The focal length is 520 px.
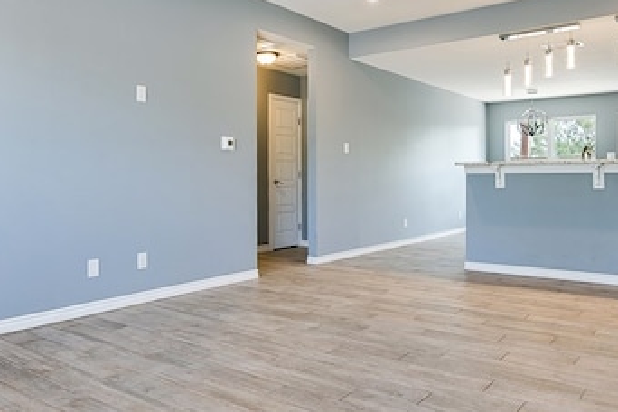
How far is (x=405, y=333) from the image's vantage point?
3251mm

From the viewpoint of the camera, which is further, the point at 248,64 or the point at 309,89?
the point at 309,89

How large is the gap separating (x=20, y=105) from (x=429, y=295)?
10.7ft

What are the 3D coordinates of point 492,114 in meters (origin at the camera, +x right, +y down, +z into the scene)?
(3.79, -1.89, 10.40)

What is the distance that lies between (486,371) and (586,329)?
108cm

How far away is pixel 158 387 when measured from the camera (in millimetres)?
2505

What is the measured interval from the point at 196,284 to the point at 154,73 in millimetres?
1800

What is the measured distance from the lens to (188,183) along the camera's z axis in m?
4.47

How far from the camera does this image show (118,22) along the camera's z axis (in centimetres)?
390

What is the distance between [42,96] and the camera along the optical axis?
11.5ft

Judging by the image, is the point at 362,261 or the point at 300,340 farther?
the point at 362,261

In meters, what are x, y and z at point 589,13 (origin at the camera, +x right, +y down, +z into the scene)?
(2.56, -1.75, 4.50)

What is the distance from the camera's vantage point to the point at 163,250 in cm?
431

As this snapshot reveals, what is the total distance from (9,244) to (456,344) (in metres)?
2.82

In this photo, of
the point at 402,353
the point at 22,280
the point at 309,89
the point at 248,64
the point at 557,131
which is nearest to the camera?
the point at 402,353

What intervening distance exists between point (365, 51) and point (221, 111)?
224 centimetres

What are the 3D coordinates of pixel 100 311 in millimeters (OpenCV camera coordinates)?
(-1501, 756, 3887)

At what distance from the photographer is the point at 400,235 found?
747cm

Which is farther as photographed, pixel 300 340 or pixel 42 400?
pixel 300 340

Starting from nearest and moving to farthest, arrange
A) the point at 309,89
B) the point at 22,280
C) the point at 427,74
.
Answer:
the point at 22,280, the point at 309,89, the point at 427,74

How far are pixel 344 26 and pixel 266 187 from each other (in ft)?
7.80

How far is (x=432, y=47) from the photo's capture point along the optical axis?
5.68 metres

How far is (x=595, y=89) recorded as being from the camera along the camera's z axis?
8.53 metres
